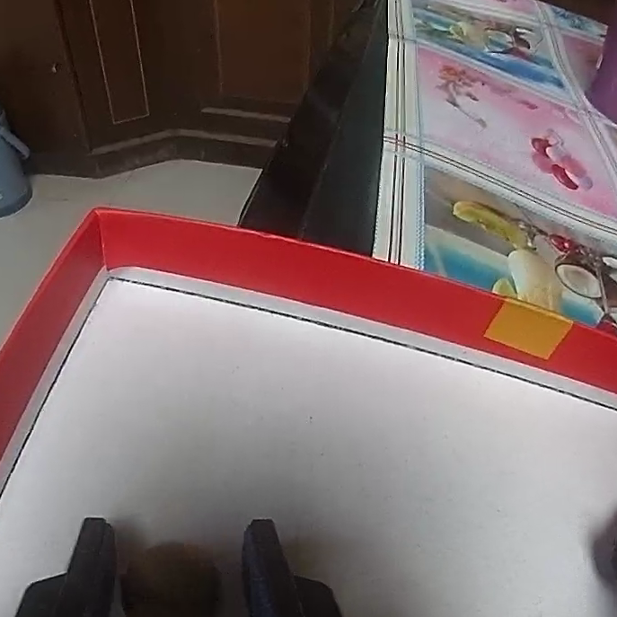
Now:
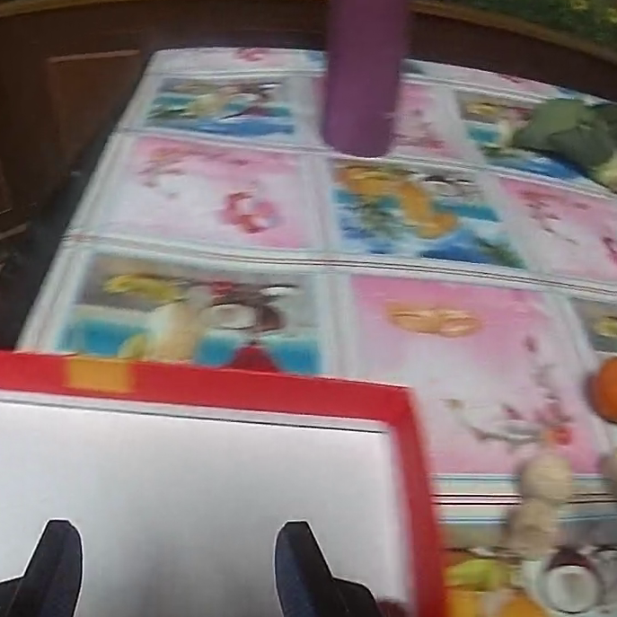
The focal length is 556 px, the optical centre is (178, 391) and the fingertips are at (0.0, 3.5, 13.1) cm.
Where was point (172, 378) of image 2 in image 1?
[600, 353]
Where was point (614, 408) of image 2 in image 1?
out of view
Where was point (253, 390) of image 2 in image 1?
out of view
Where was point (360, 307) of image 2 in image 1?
out of view
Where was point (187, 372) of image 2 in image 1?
[616, 349]
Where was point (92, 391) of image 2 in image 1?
[505, 348]
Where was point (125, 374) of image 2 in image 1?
[558, 336]
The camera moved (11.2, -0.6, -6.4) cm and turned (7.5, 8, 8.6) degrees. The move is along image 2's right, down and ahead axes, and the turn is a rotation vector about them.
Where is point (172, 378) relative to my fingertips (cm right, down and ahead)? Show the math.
Same point in image 1: (600, 353)
Lens distortion: too large to triangulate
Depth: about 21.7 cm
Right of the camera = (x - centre x) * depth / focal length = (172 - 178) * 21.7 / 556 = -0.2 cm
Down from the camera = (y - centre y) * depth / focal length = (378 - 391) * 21.7 / 556 = -0.5 cm
From the fingertips = (right, down, depth) - fingertips = (-0.2, -0.5, 21.7) - (0.0, 3.5, 13.1) = (-0.2, -4.0, 8.6) cm
Would closing now pinch that exact spot? no
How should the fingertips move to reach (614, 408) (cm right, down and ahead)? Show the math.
Same point in image 1: out of view, so can't triangulate
Depth: about 21.2 cm
Right of the camera: about 21.6 cm
Down from the camera: about 0.8 cm
From the fingertips = (right, down, depth) - fingertips = (21.6, 0.8, 21.2) - (0.0, 3.5, 13.1) = (21.6, -2.7, 8.1) cm
Would closing now pinch that exact spot? no
